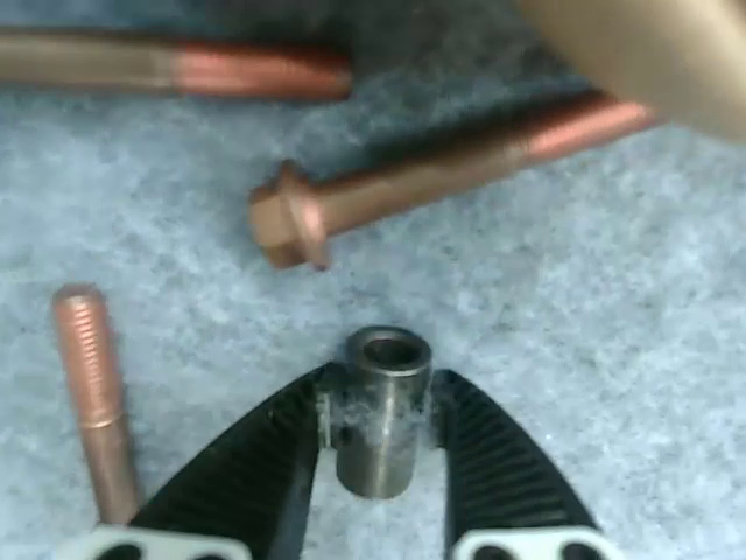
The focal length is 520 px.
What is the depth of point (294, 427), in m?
0.101
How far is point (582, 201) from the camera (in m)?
0.099
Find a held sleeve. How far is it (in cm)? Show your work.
Position in the image: (382, 410)
Edges: (374, 326), (374, 498)
Size in pixels = 498 − 326 = 172 px
True size ≈ 3.7 cm
Depth = focal length × true size / size in pixels = 520 × 3.7 / 172 = 11.2 cm
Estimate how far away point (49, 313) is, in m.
0.112
